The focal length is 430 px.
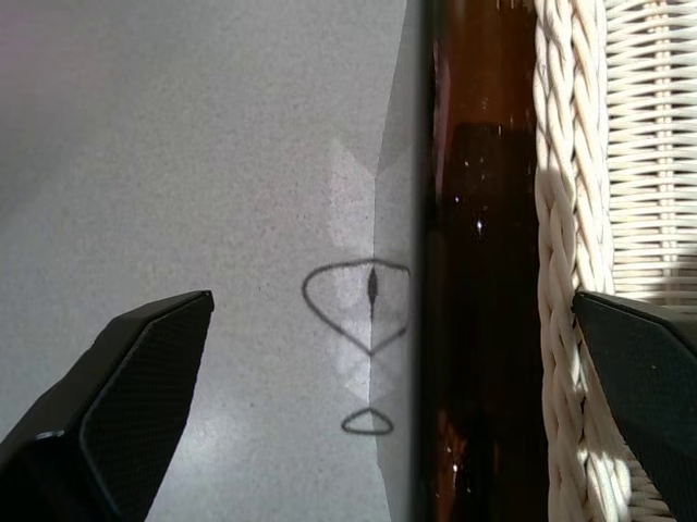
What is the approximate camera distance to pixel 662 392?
7.6 centimetres

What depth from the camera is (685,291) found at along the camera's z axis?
0.477 feet

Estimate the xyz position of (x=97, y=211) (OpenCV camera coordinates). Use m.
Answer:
(-0.351, -0.075, 0.601)

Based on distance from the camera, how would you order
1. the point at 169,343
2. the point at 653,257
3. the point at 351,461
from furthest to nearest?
the point at 351,461 → the point at 653,257 → the point at 169,343

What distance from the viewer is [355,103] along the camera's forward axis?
1.746 feet

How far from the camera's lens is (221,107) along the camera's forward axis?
22.64 inches

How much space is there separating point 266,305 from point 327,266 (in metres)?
0.091

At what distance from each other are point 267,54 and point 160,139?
7.39 inches

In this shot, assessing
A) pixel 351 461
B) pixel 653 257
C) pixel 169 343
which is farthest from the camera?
pixel 351 461

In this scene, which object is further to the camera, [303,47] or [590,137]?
[303,47]

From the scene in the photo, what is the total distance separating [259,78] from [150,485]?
57.1cm

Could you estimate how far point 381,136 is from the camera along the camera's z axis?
20.91 inches

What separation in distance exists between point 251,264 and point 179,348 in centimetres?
46.0

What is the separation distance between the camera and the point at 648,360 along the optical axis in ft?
0.261

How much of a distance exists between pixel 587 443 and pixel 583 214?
5.5 centimetres

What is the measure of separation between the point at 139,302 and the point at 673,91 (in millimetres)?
583

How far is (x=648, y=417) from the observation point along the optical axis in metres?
0.079

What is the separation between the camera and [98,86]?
628 millimetres

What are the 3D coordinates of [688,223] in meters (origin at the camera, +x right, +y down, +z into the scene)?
(0.119, -0.014, 0.147)

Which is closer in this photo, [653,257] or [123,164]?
[653,257]

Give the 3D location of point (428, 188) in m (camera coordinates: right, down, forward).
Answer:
(0.032, -0.029, 0.164)

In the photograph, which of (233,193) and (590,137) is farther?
(233,193)

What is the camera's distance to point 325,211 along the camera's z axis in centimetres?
54.0
